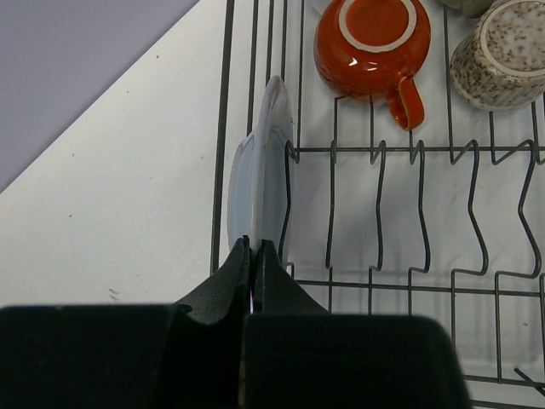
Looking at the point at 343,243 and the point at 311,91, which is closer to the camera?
the point at 343,243

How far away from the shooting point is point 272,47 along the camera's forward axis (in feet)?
1.041

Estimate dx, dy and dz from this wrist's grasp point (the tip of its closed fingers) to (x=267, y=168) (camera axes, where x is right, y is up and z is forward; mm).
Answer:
(4, 36, 12)

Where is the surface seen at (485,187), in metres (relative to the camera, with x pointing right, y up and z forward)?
(0.178, 0.016, 0.274)

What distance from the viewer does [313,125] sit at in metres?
0.301

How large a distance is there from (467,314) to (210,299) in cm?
25.7

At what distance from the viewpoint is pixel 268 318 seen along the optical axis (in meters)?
0.034

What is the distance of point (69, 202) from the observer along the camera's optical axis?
1.092ft

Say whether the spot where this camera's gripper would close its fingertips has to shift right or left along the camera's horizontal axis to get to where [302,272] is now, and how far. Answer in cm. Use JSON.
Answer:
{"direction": "right", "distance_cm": 3.3}

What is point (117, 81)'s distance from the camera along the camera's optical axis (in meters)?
0.343

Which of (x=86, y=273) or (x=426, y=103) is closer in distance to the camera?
(x=426, y=103)

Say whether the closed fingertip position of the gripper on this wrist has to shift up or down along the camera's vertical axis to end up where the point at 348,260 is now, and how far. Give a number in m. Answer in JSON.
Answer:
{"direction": "down", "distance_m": 0.027}

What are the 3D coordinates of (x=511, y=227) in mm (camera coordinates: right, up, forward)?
(195, -17, 268)

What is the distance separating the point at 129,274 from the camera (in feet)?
1.026

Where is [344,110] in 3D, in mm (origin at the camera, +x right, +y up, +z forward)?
(66, 87, 299)

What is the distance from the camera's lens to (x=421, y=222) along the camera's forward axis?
0.277m

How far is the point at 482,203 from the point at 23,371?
31.3 cm

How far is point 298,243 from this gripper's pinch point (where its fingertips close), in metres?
0.143

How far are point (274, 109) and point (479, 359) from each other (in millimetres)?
250

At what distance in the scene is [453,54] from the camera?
26.6 centimetres

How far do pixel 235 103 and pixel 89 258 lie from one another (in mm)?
206

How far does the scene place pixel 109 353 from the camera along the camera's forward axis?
3.1 centimetres

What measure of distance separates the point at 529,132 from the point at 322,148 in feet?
0.565

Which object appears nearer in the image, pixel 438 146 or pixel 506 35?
pixel 506 35

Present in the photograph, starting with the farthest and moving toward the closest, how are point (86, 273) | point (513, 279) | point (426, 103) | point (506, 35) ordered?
point (86, 273) > point (426, 103) > point (513, 279) > point (506, 35)

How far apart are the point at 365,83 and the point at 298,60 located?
3.98 inches

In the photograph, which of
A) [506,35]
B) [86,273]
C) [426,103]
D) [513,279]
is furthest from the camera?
[86,273]
